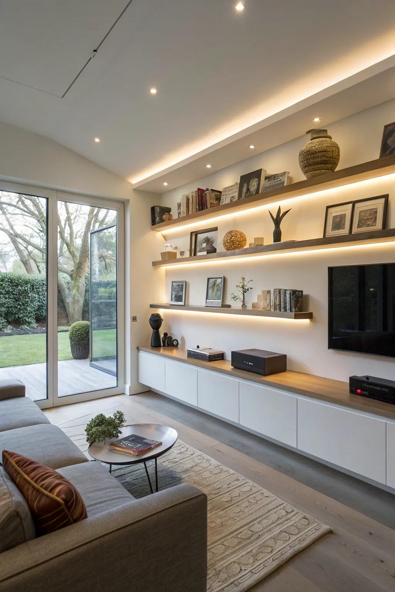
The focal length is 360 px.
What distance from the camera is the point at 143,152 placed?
4.20 metres

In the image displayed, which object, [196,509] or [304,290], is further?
[304,290]

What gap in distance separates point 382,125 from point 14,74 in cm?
300

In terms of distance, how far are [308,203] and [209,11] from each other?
162 cm

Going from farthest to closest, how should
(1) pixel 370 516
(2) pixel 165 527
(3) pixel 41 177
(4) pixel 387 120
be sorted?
(3) pixel 41 177 → (4) pixel 387 120 → (1) pixel 370 516 → (2) pixel 165 527

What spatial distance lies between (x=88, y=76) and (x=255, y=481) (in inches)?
138

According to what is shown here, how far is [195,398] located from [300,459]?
1287mm

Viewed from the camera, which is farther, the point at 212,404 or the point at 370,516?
the point at 212,404

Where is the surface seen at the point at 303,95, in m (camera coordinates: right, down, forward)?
(0.84, -1.61, 2.91)

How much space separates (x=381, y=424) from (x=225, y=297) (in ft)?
7.10

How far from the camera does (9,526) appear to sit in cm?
108

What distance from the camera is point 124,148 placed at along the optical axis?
13.6ft

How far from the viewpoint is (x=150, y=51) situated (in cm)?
277

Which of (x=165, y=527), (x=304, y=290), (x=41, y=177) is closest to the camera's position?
(x=165, y=527)

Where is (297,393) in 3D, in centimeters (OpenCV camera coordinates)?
(77, 75, 280)

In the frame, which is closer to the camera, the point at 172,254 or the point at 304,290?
the point at 304,290

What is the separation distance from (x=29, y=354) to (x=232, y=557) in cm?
318

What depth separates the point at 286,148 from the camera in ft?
11.2

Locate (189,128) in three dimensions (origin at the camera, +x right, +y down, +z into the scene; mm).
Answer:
(-79, -1673, 3625)

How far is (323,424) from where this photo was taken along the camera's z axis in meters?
2.61

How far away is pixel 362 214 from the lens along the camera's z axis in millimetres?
2775

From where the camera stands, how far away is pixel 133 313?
192 inches

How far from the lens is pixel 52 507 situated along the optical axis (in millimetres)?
1175
